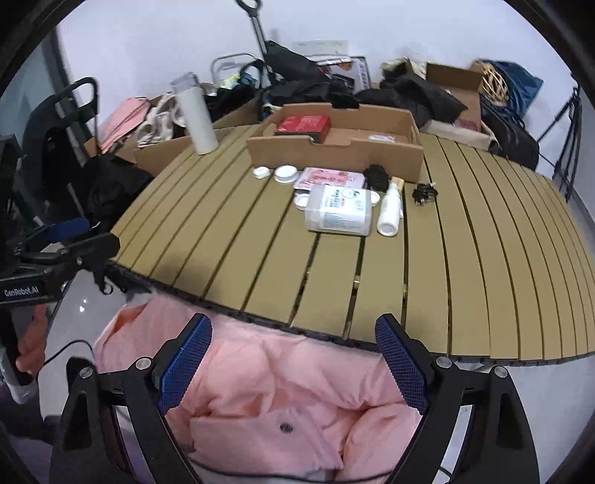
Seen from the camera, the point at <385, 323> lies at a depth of 9.9cm.
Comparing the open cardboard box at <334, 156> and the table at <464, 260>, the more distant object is the open cardboard box.
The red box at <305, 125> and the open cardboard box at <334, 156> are 15.9cm apart.
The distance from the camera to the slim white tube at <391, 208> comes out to 27.9cm.
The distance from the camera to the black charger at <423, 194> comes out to 30.6cm.
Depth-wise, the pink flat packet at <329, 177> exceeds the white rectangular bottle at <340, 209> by 8.5cm.
